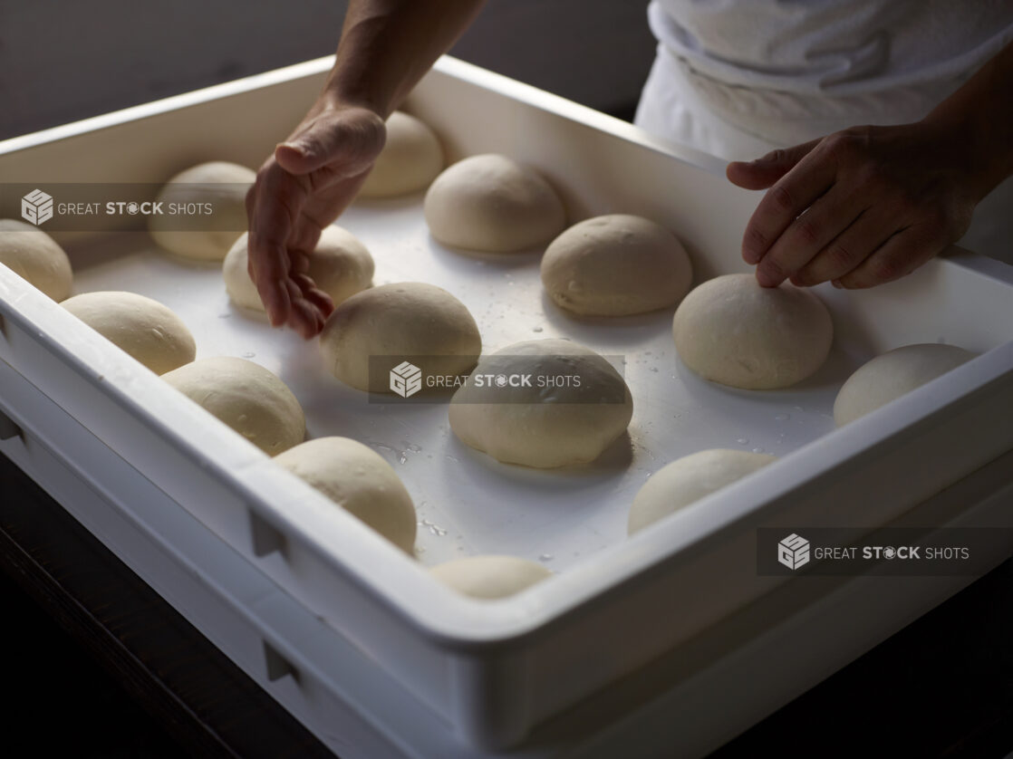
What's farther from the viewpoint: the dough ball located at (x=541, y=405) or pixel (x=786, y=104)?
Pixel (x=786, y=104).
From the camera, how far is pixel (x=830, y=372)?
About 103.4 centimeters.
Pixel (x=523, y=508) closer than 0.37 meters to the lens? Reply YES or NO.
NO.
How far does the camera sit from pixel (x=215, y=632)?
About 84.3 centimeters.
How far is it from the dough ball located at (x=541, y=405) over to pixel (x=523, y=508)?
About 7.0 centimeters.
